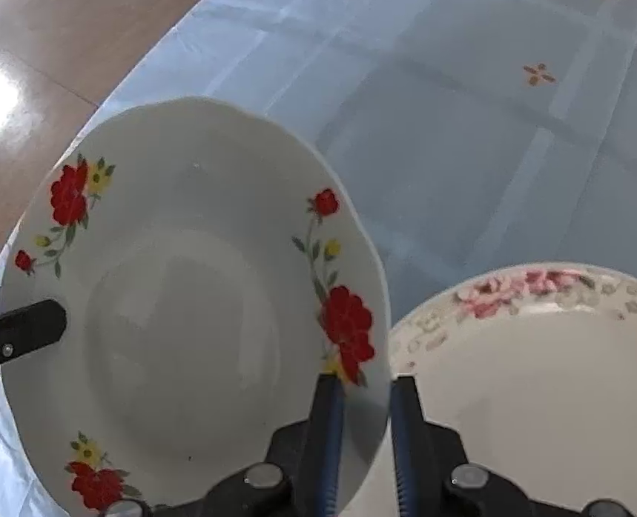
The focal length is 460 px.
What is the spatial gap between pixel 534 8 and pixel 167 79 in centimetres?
26.8

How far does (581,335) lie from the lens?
0.527 feet

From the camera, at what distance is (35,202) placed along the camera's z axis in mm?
171

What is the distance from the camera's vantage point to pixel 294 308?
0.149 m

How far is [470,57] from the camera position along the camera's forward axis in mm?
245

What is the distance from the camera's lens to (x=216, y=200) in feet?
0.529

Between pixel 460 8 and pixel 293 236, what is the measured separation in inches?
8.91

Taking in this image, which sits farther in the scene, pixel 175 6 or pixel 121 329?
pixel 175 6

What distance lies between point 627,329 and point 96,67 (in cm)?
227.3

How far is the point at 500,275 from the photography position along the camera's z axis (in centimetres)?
15.7

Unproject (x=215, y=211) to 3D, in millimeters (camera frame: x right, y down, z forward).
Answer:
(-38, -17, 163)

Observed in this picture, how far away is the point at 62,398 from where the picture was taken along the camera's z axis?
0.542 feet

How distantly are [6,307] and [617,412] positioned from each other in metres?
0.269

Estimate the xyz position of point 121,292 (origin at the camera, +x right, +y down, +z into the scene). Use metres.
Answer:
(-0.084, 0.014, 0.179)

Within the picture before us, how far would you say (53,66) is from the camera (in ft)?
6.621

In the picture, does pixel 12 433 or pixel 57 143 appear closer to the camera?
pixel 12 433

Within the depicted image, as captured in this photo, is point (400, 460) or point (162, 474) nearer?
point (400, 460)

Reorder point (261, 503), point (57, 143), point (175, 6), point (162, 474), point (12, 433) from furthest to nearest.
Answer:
1. point (175, 6)
2. point (57, 143)
3. point (12, 433)
4. point (162, 474)
5. point (261, 503)

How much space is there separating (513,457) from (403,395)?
9.1cm

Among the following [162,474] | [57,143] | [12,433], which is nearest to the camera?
[162,474]

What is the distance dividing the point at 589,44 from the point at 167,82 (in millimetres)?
295

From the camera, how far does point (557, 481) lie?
0.150m

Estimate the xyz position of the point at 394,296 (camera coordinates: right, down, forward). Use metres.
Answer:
(0.034, 0.017, 0.204)
